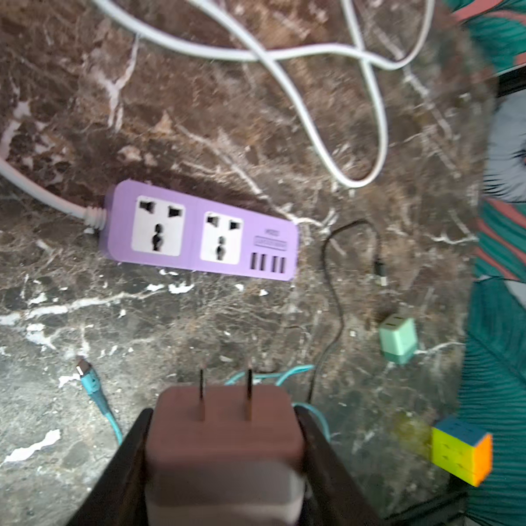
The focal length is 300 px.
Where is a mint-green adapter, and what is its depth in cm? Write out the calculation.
Position in the image: (399, 339)
Endpoints: (379, 341), (417, 336)
Span in the image = √((417 − 379)² + (341 − 336)²) = 38 px
Physical span ≈ 4.9 cm
Distance = focal length × physical span / span in the image = 300 × 4.9 / 38 = 38.7 cm
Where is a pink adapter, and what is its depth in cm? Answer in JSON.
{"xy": [222, 436], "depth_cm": 7.5}
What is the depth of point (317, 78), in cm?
31.2
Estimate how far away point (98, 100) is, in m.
0.203
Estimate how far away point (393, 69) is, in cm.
38.3
